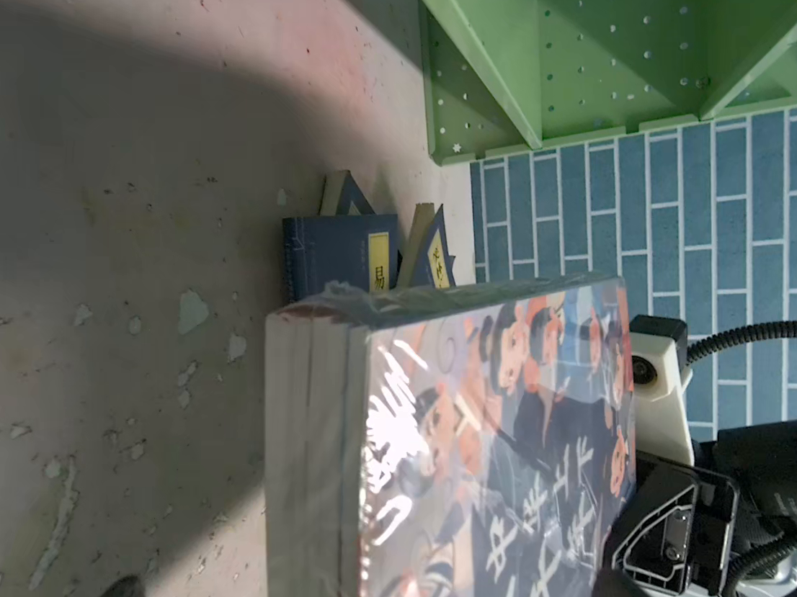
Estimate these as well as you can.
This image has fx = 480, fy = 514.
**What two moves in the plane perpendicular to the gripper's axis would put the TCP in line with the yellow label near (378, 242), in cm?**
Right: 1.2 centimetres / down: 2.9 centimetres

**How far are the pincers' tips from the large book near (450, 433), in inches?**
About 1.4 inches

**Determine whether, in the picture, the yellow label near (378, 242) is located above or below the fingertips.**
Above

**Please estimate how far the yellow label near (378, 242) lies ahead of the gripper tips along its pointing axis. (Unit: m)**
About 0.281 metres

